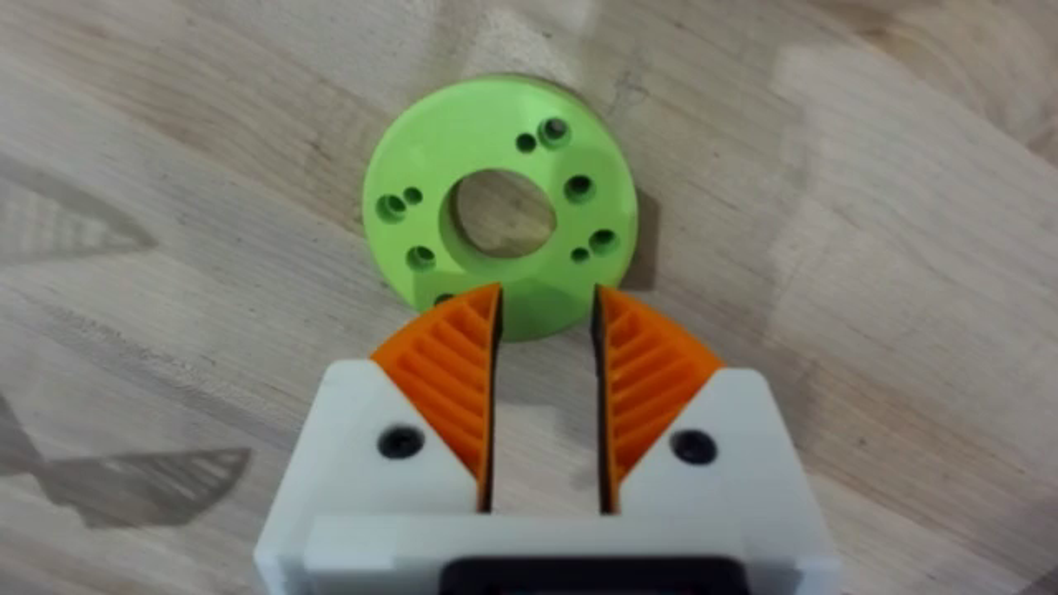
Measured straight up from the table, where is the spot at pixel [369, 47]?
~0.0cm

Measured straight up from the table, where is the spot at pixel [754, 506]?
~13.8cm

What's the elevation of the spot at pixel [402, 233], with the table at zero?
~1.9cm

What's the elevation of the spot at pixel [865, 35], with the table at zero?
~0.0cm

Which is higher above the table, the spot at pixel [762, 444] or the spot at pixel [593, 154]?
The spot at pixel [762, 444]

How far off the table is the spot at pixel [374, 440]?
~13.0cm

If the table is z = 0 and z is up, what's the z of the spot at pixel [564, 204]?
~1.9cm

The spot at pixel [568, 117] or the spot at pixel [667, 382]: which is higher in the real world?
The spot at pixel [667, 382]

